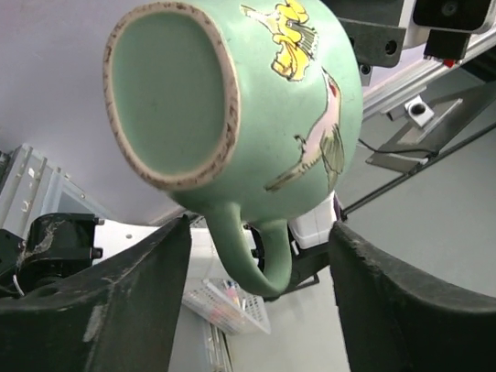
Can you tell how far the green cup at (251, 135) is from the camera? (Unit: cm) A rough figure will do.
9 centimeters
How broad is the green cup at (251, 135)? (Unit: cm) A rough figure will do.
8 centimeters
